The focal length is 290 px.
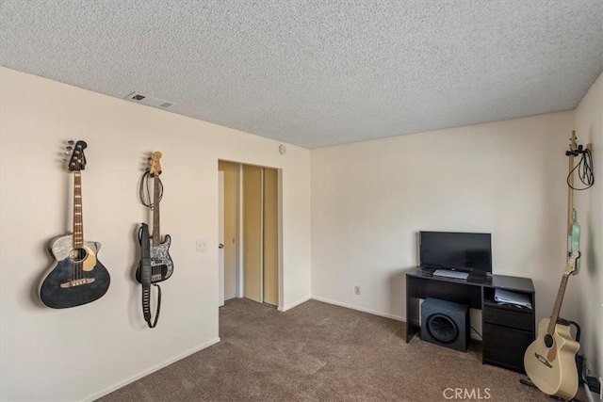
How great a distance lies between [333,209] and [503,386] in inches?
109

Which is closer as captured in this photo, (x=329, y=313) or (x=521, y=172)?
(x=521, y=172)

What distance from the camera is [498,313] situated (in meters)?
2.68

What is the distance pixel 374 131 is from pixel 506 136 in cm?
140

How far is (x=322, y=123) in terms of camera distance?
3246 mm

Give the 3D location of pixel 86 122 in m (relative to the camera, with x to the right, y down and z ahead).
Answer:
(-1.70, -0.62, 2.28)

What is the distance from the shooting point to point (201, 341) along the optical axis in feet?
10.0

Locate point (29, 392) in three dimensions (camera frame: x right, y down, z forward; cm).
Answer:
(-187, 132, 199)

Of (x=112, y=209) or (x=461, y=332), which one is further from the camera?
(x=461, y=332)

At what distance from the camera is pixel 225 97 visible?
244cm

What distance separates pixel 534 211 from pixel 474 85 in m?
1.64

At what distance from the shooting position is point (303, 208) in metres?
4.60

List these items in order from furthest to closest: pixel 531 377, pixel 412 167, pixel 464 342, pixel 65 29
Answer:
pixel 412 167
pixel 464 342
pixel 531 377
pixel 65 29

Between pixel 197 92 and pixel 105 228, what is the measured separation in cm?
133

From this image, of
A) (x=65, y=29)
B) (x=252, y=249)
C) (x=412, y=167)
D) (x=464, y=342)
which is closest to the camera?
(x=65, y=29)

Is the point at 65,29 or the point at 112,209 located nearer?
the point at 65,29

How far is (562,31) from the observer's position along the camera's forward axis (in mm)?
1524

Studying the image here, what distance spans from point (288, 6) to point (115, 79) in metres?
1.51

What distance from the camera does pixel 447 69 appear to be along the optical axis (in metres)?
1.95

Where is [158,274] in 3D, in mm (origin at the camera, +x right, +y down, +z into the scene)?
(-1301, 670, 2633)

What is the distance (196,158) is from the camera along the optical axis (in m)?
3.04

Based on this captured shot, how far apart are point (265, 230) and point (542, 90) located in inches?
143

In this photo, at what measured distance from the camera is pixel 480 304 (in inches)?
122
